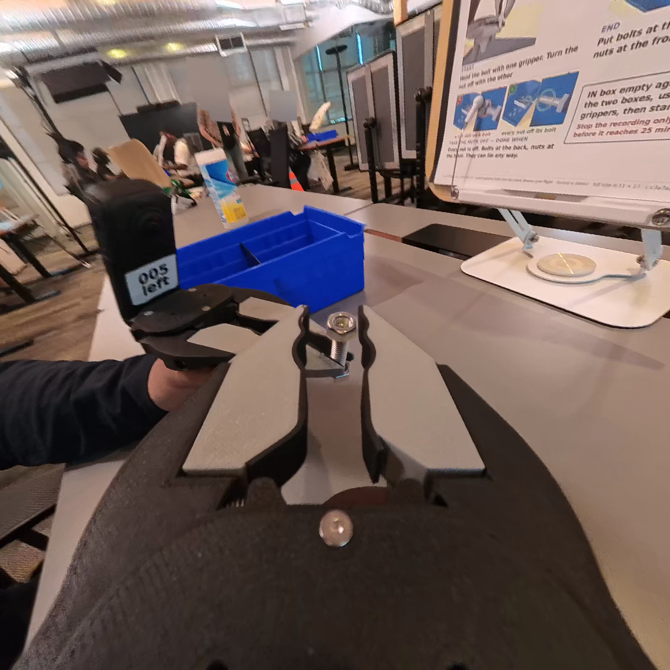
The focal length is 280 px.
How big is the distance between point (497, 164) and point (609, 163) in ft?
0.329

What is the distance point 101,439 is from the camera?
0.282 metres

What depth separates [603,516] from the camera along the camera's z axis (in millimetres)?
175

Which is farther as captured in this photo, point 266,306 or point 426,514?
point 266,306

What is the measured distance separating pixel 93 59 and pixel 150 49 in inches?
223.14

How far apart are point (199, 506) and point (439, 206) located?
278.4cm

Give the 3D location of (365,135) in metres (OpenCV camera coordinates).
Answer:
(0.112, -0.724, 1.019)

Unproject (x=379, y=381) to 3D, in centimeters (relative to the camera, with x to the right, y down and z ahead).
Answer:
(1.4, 1.4, 8.8)

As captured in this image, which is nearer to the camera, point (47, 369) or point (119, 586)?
point (119, 586)

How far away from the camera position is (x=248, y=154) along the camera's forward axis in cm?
431.9

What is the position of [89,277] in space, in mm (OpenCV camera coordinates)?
(-3099, -730, 3554)

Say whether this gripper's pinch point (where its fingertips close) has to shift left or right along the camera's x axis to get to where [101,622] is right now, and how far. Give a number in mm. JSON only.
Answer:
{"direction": "left", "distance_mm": 33}

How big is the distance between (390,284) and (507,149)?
0.697ft

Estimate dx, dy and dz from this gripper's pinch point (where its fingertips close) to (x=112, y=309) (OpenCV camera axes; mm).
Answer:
(-468, -40, 439)

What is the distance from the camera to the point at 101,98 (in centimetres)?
488.6

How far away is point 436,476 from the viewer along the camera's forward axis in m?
0.063

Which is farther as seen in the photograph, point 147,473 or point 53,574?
point 53,574

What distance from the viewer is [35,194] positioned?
14.530 ft

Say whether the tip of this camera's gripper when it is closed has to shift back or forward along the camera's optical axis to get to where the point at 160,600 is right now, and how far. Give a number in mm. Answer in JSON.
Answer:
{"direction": "back", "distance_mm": 111}

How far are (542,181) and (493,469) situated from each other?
1.063 ft

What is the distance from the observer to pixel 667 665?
0.422 feet

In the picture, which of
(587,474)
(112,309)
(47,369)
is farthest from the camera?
(112,309)

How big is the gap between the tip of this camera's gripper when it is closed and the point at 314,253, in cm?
23.1

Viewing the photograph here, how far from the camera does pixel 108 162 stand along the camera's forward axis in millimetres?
3202

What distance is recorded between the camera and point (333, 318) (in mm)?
155

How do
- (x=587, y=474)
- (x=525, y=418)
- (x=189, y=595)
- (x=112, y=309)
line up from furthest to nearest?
(x=112, y=309), (x=525, y=418), (x=587, y=474), (x=189, y=595)

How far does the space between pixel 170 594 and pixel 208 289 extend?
0.724 feet
